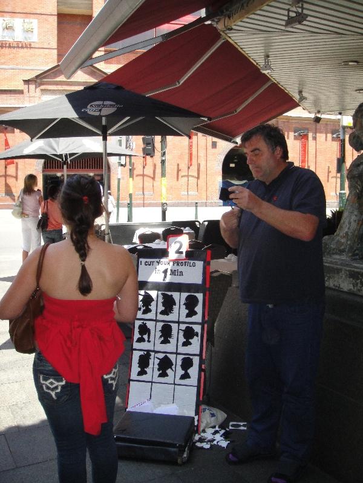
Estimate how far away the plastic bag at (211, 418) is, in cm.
380.9
